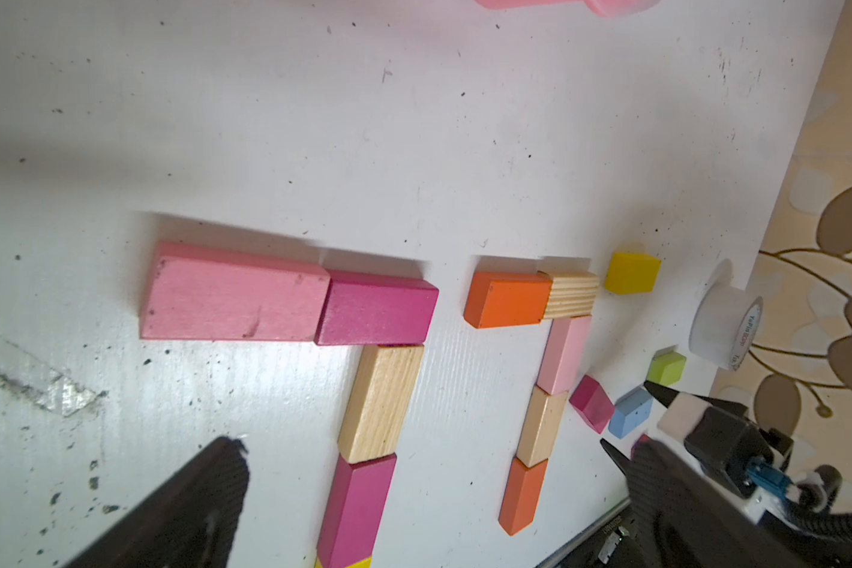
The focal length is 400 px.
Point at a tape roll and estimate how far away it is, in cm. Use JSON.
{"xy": [722, 324], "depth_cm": 48.0}
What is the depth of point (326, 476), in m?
0.212
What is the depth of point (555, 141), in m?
0.254
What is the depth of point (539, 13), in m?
0.218
